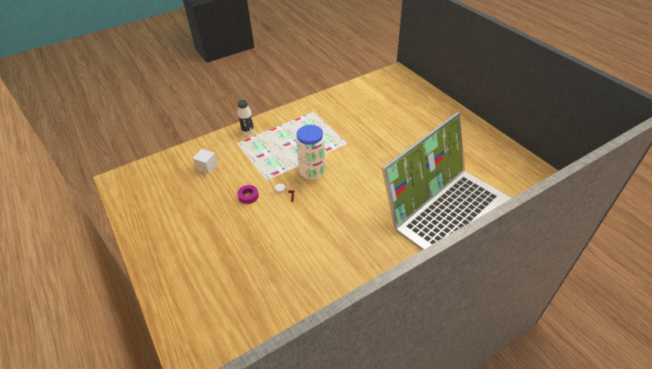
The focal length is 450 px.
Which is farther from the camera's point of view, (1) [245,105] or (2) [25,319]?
(1) [245,105]

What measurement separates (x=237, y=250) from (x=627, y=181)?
3.378 feet

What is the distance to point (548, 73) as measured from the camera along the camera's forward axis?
4.011 feet

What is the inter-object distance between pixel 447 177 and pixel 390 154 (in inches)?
8.22

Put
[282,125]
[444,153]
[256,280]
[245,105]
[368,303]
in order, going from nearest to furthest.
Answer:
[368,303], [256,280], [444,153], [245,105], [282,125]

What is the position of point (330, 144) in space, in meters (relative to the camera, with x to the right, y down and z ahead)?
(0.014, -0.131, 1.440)

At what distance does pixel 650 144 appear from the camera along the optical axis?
1074 millimetres

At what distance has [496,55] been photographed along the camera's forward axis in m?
1.35

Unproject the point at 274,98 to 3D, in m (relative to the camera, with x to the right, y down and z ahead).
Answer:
(-0.324, -0.544, 2.823)

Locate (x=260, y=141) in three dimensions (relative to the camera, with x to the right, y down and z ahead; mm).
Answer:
(-216, -143, 1461)

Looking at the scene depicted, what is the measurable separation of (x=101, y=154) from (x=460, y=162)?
2.04 meters

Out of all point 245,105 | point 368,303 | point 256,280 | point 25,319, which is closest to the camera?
point 25,319

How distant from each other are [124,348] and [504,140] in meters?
1.24

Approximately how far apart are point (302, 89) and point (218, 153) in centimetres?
156.3

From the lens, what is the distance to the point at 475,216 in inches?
47.01

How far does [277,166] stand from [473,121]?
0.68 metres

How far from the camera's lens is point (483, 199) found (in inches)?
48.70

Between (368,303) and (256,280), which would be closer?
(368,303)

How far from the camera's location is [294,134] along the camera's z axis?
4.858 feet

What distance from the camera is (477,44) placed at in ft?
4.58

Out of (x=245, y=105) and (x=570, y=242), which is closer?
(x=570, y=242)

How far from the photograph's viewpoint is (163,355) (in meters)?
0.96

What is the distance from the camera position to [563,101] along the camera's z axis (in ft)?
4.00
